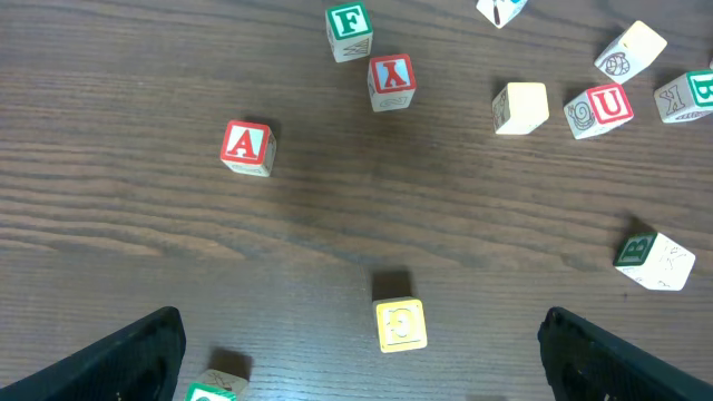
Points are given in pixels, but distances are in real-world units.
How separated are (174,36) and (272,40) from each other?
0.081 m

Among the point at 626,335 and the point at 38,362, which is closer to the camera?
the point at 38,362

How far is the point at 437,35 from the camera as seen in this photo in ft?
1.015

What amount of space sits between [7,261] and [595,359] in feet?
1.147

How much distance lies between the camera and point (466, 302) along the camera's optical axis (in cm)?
26.6

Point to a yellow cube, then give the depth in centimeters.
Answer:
(400,324), 23.1 centimeters

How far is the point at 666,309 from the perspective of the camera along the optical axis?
273 mm

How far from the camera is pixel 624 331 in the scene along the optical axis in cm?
26.8

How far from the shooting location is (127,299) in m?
0.254

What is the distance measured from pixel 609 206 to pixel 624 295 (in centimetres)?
6.9

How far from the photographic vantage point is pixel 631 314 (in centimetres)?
27.0

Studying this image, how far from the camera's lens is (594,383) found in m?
0.071

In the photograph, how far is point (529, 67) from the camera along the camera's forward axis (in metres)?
0.308

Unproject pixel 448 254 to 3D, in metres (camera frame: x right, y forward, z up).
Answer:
(0.067, 0.272, -0.040)

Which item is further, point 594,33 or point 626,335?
point 594,33

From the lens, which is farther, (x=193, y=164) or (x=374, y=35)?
(x=374, y=35)

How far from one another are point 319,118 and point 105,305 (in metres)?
0.206

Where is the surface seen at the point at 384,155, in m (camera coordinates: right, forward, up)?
(0.020, 0.285, 0.036)
